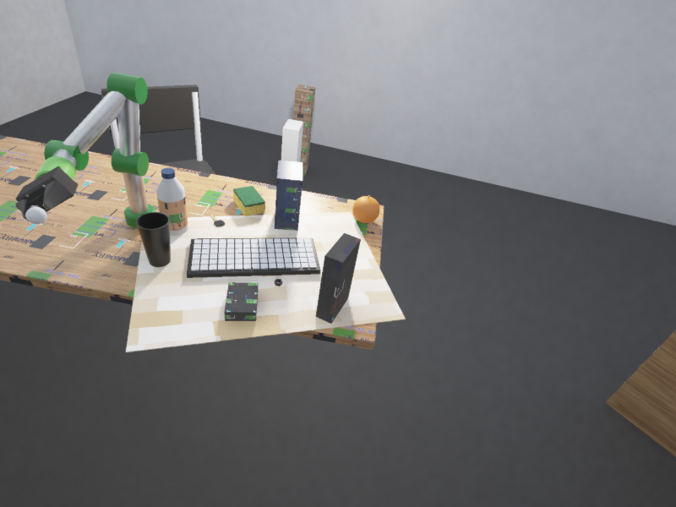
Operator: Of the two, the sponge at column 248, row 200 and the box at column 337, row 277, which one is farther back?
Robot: sponge
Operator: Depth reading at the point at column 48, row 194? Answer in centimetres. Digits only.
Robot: 69.3
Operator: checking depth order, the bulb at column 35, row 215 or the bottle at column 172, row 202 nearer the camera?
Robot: bulb
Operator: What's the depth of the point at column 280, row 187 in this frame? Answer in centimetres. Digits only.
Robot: 102.2
